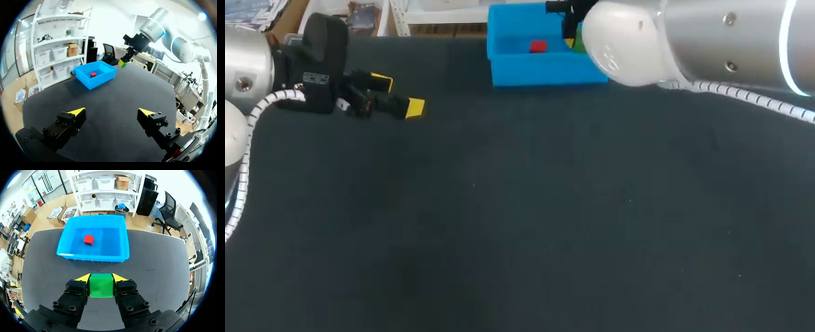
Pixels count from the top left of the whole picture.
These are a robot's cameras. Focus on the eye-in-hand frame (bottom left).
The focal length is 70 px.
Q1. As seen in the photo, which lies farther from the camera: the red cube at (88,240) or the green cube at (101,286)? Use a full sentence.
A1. Of the red cube at (88,240) and the green cube at (101,286), the camera is farther from the red cube.

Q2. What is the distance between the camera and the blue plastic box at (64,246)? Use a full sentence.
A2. In camera coordinates, the blue plastic box at (64,246) has a depth of 24.1 centimeters.

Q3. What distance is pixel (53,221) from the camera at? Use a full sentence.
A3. The z-distance from the camera to pixel (53,221) is 114.3 centimeters.

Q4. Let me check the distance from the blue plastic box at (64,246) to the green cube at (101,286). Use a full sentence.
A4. The blue plastic box at (64,246) and the green cube at (101,286) are 21.9 centimeters apart.

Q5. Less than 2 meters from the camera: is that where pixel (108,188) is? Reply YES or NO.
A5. YES

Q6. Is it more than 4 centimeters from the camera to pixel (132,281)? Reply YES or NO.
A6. YES

